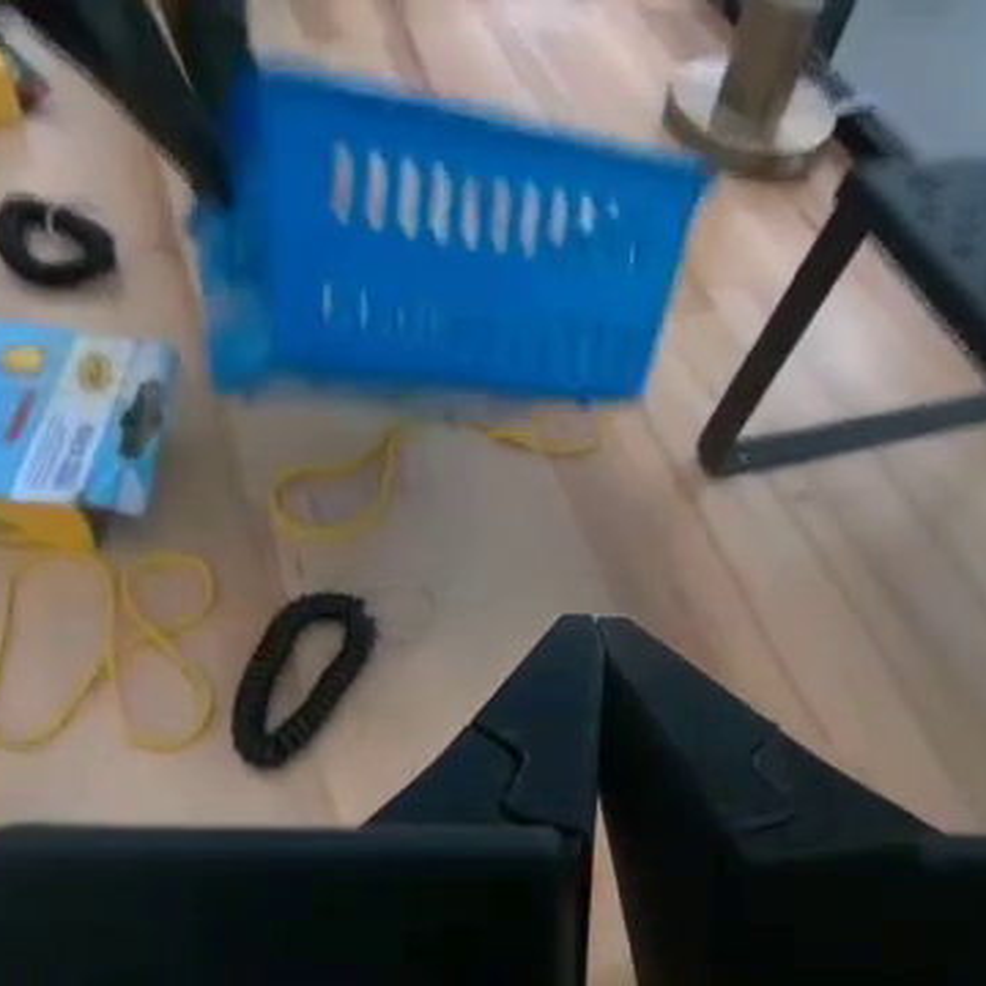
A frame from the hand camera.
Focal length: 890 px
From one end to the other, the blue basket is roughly 12.3 cm.
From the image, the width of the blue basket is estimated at 6.7 cm.
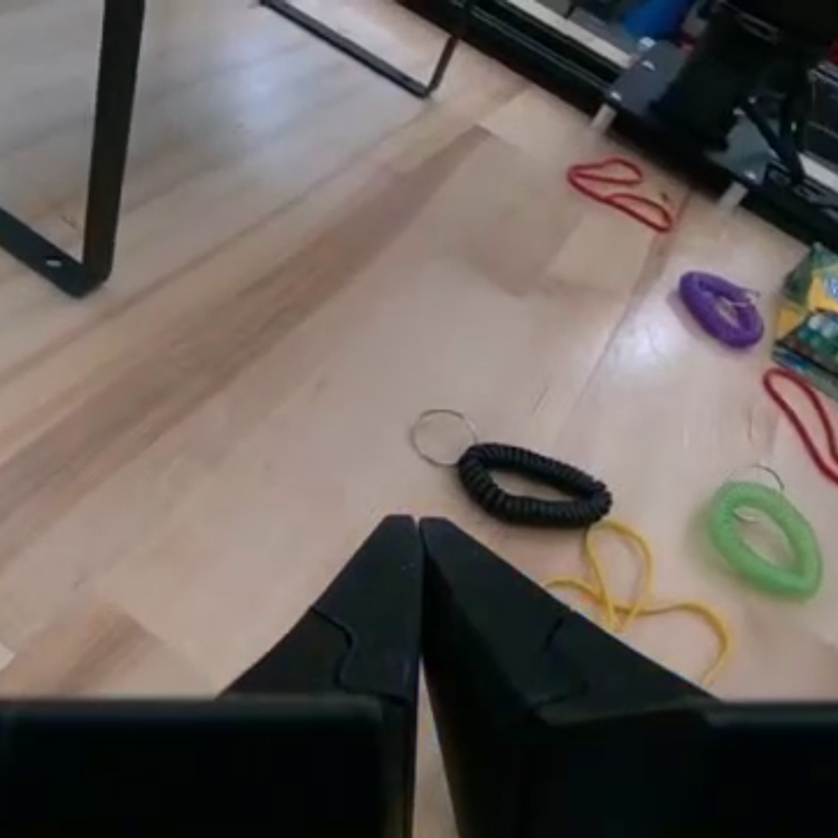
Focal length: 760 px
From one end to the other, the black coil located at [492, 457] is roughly 6.0 cm.
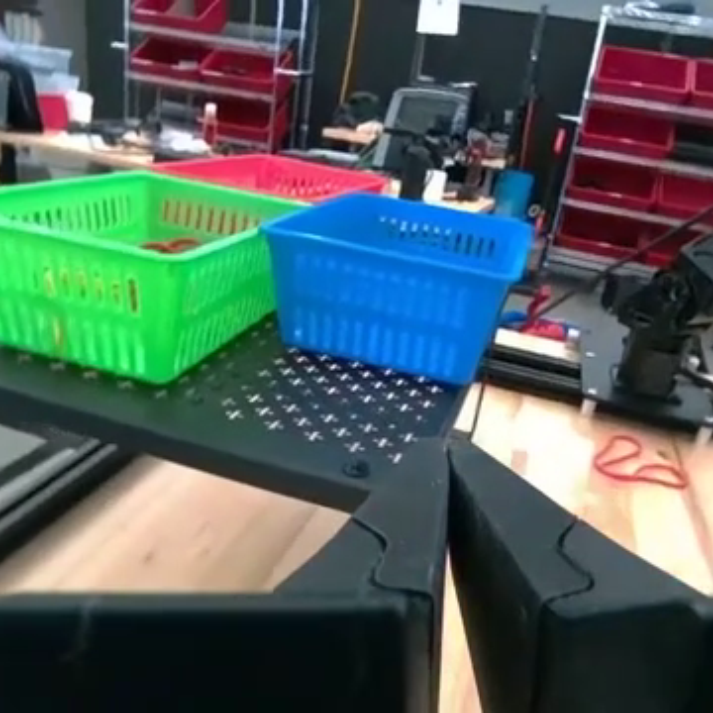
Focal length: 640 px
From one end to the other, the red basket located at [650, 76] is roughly 56.1 cm.
